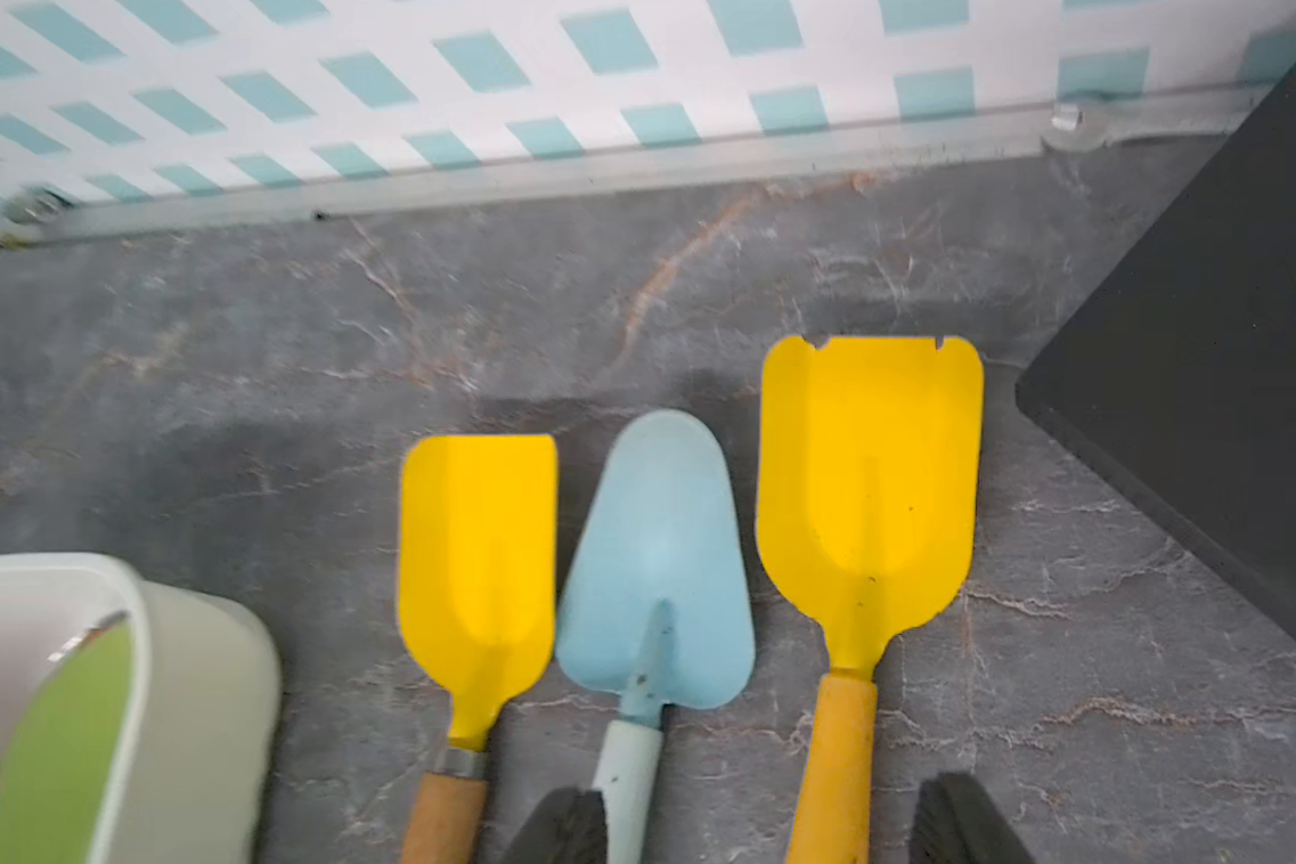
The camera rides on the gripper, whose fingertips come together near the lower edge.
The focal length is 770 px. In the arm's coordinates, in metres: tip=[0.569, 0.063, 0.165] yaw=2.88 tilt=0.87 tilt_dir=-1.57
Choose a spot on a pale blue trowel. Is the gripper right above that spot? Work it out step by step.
Pale blue trowel: pixel (657, 613)
Going straight down, the gripper lands at: (910, 775)
Gap right in the picture ≈ -0.080 m
Gap up in the picture ≈ 0.045 m
Picture right, in the arm's axes = (cos(yaw), sin(yaw)) = (cos(2.88), sin(2.88)) = (-0.966, 0.259)
Picture up, in the arm's axes = (-sin(yaw), cos(yaw)) = (-0.259, -0.966)
Move = gap right × picture right + gap up × picture up = -0.080 × (-0.966, 0.259) + 0.045 × (-0.259, -0.966) = (0.066, -0.064) m
New position = tip + move = (0.569, 0.063) + (0.066, -0.064) = (0.635, -0.001) m
Distance to move = √(0.066² + (-0.064)²) = 0.092 m
Lined up (within 0.02 m)? 0.092 ≥ 0.02, so no
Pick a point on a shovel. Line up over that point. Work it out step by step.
Shovel: pixel (870, 409)
Going straight down, the gripper lands at: (910, 775)
Gap right in the picture ≈ -0.005 m
Gap up in the picture ≈ 0.102 m
Picture right, in the arm's axes = (cos(yaw), sin(yaw)) = (cos(2.88), sin(2.88)) = (-0.966, 0.259)
Picture up, in the arm's axes = (-sin(yaw), cos(yaw)) = (-0.259, -0.966)
Move = gap right × picture right + gap up × picture up = -0.005 × (-0.966, 0.259) + 0.102 × (-0.259, -0.966) = (-0.022, -0.100) m
New position = tip + move = (0.569, 0.063) + (-0.022, -0.100) = (0.547, -0.037) m
Distance to move = √((-0.022)² + (-0.100)²) = 0.102 m
Lined up before moving (within 0.02 m)? 0.102 ≥ 0.02, so no
